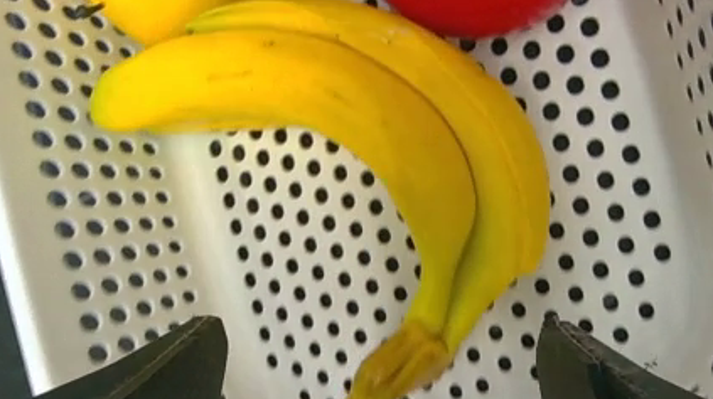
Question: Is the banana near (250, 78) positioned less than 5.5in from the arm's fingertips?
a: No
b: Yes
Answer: b

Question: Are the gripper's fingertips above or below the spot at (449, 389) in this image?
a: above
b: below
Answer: a

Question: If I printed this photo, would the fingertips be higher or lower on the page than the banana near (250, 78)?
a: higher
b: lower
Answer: b

